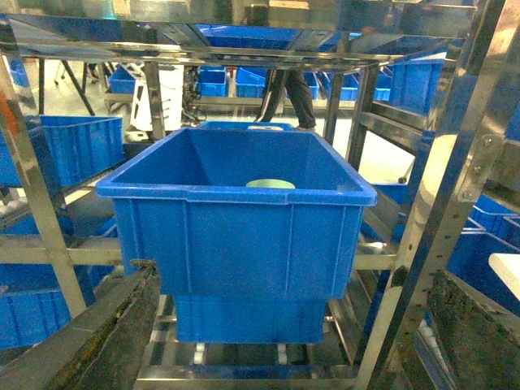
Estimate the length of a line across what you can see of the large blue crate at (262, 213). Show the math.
True size ~ 31.1 cm
Edge pixels: (115, 209), (360, 217)
Size in pixels = sqrt((360 - 115)**2 + (217 - 209)**2) = 245 px
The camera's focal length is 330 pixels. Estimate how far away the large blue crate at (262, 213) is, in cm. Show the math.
Depth = focal length * true size / size in pixels = 330 * 31.1 / 245 = 41.9 cm
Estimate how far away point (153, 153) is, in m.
0.58
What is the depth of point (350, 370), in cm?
85.6
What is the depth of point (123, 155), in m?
1.22
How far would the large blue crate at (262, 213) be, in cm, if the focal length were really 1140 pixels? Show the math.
Depth = focal length * true size / size in pixels = 1140 * 31.1 / 245 = 144.7 cm
